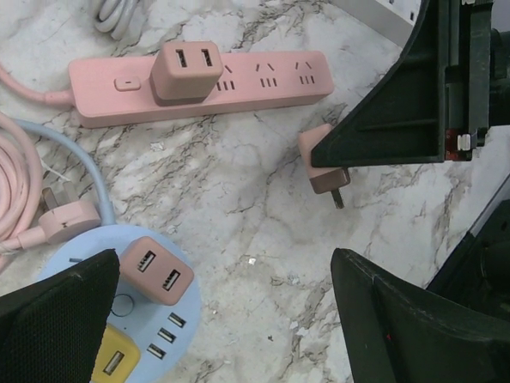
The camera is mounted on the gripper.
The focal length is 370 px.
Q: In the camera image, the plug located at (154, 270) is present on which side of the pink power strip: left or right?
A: left
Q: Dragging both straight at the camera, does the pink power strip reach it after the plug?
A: yes
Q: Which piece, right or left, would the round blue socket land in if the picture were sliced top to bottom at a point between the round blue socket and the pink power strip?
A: left
